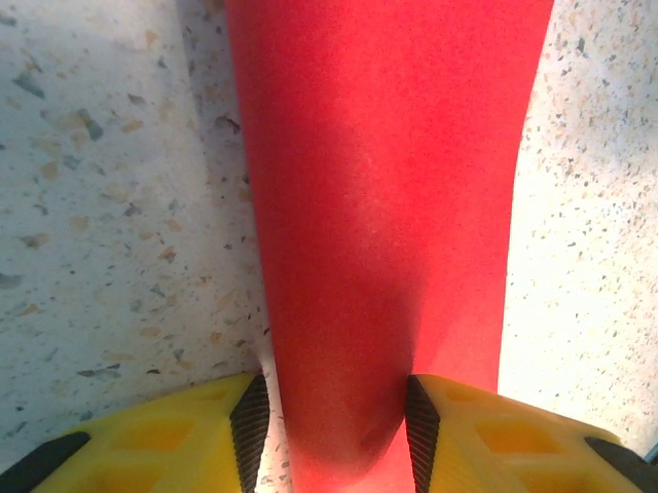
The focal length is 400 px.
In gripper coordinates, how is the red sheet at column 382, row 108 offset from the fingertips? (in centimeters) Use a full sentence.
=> The displacement from the fingertips to the red sheet in the end-effector frame is 0.8 cm to the right, 6.2 cm up and 0.8 cm forward.
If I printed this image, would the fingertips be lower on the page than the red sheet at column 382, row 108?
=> Yes.
